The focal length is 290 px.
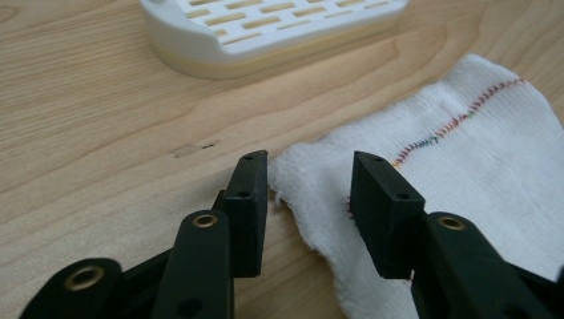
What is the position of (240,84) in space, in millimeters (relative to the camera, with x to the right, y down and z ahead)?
(-21, -37, 141)

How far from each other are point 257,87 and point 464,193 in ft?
0.341

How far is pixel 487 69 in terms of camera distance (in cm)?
14.3

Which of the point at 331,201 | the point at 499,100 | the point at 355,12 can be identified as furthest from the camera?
the point at 355,12

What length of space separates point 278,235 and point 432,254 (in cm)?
5.7

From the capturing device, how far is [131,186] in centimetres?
10.6

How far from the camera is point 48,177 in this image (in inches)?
4.05

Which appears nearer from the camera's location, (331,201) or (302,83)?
(331,201)

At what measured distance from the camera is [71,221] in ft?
0.317

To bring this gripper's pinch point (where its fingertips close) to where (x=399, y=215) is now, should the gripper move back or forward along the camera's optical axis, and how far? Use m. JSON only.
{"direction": "back", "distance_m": 0.045}

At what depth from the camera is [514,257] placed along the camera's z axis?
9.4 cm

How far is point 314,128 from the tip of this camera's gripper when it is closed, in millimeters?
31

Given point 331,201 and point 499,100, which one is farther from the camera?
point 499,100

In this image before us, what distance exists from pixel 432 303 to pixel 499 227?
6.6 centimetres

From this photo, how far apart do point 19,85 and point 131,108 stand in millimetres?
47

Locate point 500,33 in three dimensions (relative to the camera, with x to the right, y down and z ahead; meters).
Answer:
(0.160, -0.092, 0.209)

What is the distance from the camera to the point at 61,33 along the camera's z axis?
0.140m

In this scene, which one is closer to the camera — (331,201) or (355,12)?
(331,201)

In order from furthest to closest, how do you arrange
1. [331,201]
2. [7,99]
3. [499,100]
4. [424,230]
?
[499,100] → [7,99] → [331,201] → [424,230]

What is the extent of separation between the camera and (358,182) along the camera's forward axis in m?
0.089

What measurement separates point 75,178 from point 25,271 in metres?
0.032

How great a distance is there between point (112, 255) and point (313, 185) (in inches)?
2.76

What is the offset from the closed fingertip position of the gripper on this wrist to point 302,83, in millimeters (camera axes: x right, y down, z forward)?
(1, -47, 35)

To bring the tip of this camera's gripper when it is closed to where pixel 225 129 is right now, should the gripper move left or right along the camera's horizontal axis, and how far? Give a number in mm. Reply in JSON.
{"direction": "left", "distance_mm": 34}

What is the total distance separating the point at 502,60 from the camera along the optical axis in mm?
191

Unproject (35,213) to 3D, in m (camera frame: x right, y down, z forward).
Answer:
(-0.083, 0.018, 0.096)

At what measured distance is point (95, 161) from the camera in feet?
0.357
